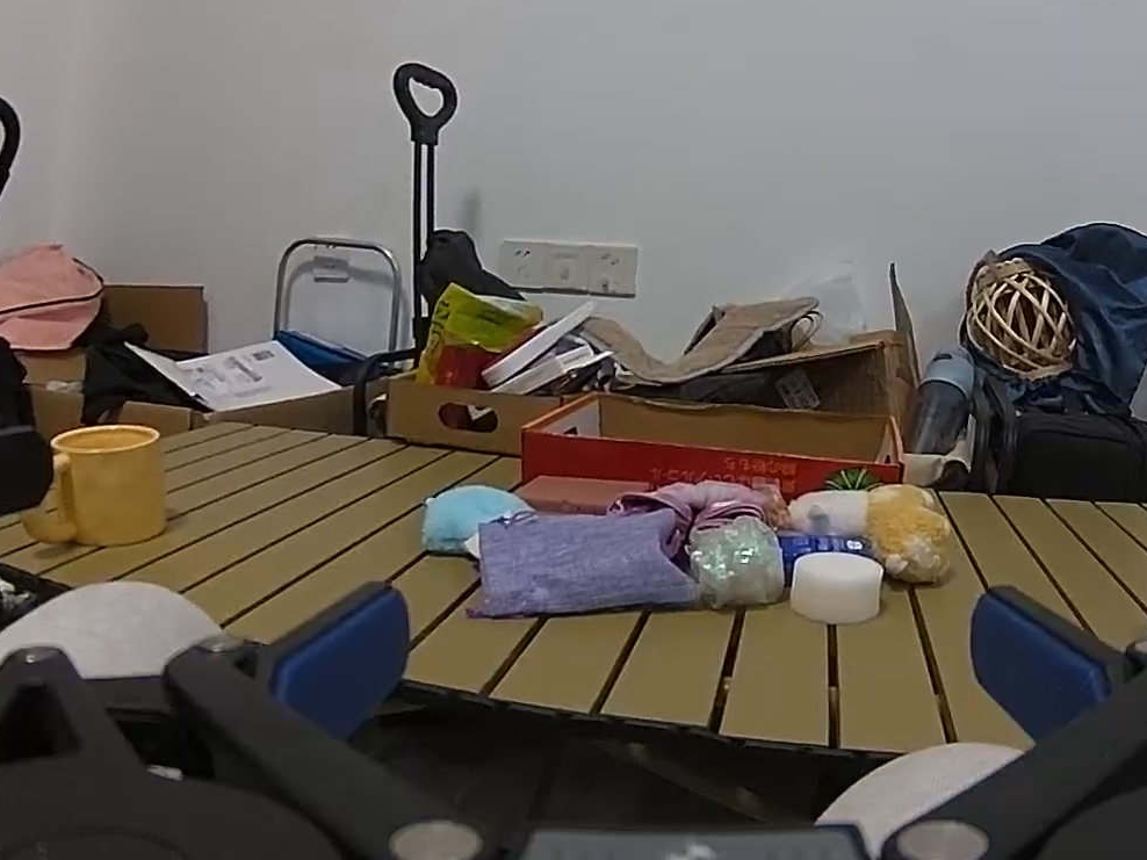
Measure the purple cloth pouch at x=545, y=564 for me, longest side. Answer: 12.4 centimeters
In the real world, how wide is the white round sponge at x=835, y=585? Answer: 5.7 centimeters
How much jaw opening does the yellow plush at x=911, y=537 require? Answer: 6.5 centimeters
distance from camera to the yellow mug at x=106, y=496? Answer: 54.3 centimeters
